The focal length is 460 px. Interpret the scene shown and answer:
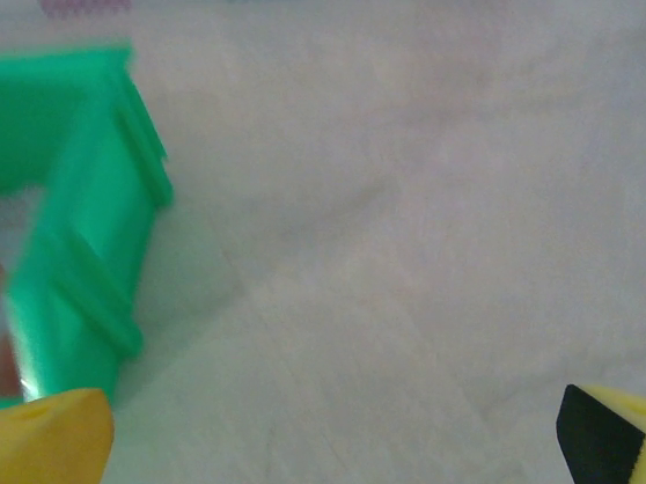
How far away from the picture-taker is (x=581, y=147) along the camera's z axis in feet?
0.852

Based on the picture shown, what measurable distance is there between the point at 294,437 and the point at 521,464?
0.084 metres

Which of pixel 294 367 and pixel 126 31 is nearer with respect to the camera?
pixel 294 367

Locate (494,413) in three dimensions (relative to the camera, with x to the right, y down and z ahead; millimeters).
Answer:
(67, 67, 175)

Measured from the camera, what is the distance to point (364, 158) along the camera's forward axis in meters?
0.270

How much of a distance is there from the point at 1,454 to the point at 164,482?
0.395ft

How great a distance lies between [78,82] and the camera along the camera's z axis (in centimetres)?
22.1

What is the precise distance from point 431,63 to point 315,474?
277mm

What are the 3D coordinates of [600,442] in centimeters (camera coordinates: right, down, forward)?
(4.9, 3.5, 7.9)

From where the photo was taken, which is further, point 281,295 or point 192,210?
point 192,210

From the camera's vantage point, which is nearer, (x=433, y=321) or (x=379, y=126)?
(x=433, y=321)

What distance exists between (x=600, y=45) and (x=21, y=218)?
1.280 feet

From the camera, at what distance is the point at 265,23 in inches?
14.90

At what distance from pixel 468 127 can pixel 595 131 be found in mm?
74

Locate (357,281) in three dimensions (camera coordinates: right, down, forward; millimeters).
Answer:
(16, 19, 217)

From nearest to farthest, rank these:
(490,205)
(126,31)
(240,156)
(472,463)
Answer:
(472,463) < (490,205) < (240,156) < (126,31)

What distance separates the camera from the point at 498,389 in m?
0.181

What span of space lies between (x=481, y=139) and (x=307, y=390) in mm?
180

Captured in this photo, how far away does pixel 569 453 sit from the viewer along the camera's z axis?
3.53 inches

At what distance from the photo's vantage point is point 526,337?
19.3cm

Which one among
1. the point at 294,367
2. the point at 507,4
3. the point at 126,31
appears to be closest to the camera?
the point at 294,367

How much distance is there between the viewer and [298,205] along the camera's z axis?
251 millimetres

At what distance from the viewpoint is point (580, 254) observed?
216 millimetres
